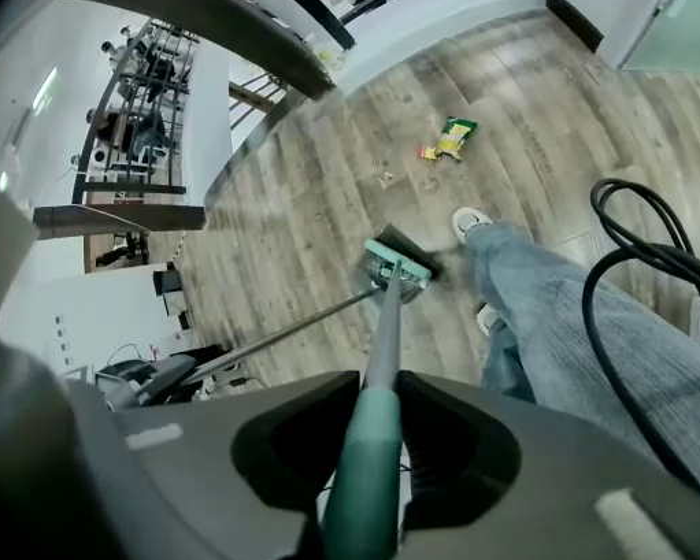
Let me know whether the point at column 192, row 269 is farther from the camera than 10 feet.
no

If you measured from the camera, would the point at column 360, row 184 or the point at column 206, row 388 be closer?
the point at column 360, row 184

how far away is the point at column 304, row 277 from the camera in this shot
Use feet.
3.5 feet

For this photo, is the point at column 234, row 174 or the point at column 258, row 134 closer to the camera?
the point at column 258, row 134

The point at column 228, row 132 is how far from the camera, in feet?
6.4 feet

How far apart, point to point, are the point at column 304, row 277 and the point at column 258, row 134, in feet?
3.2 feet

